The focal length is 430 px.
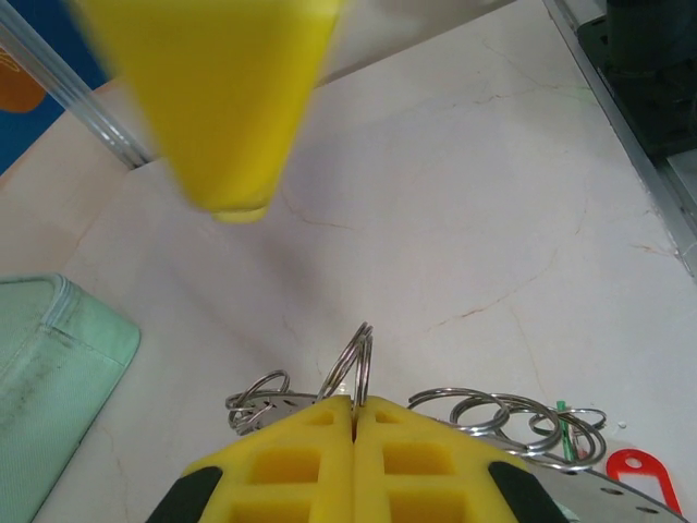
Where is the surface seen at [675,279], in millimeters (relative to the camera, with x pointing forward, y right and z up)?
(227, 175, -10)

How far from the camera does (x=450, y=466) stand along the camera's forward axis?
0.222 feet

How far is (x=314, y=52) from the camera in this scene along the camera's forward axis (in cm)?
5.8

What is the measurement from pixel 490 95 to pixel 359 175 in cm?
14.8

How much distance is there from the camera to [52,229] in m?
0.670

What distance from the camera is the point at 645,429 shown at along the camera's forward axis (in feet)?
0.628

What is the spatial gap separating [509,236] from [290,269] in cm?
18.7

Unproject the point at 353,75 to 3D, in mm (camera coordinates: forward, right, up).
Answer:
(587, 6, 255)

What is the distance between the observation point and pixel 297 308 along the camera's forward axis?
0.345 meters

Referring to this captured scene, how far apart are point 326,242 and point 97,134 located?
2.072ft

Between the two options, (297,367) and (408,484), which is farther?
(297,367)

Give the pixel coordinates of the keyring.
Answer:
[501,420]

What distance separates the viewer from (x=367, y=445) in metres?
0.070

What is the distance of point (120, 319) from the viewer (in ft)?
1.324

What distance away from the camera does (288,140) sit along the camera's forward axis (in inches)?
2.69

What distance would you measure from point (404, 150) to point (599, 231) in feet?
0.672

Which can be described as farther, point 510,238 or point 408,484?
point 510,238

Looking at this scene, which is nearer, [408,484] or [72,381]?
[408,484]
